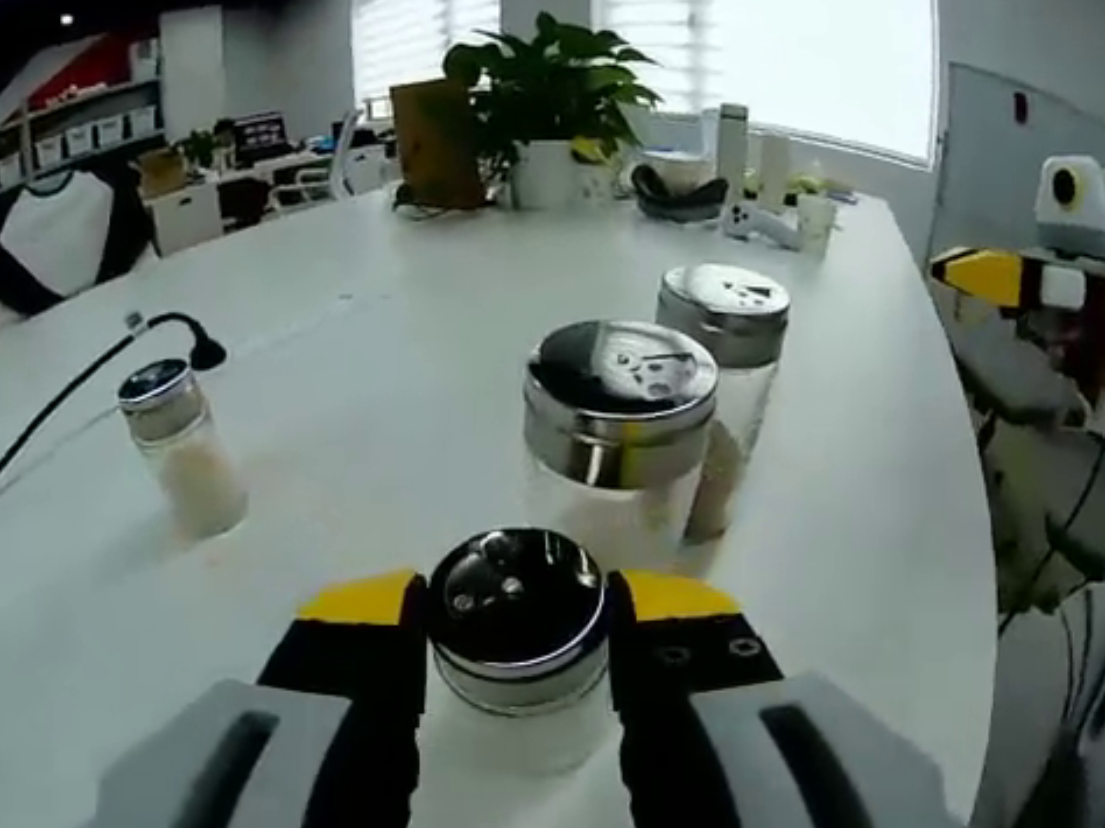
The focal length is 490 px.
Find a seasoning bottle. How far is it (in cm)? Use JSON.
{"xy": [616, 393], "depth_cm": 11.7}
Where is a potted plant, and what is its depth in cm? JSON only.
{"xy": [549, 96], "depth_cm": 74.4}
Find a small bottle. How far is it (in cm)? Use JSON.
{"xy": [166, 411], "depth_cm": 18.3}
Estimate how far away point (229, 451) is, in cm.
27.9
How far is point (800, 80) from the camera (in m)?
1.643
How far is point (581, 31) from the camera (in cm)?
68.1
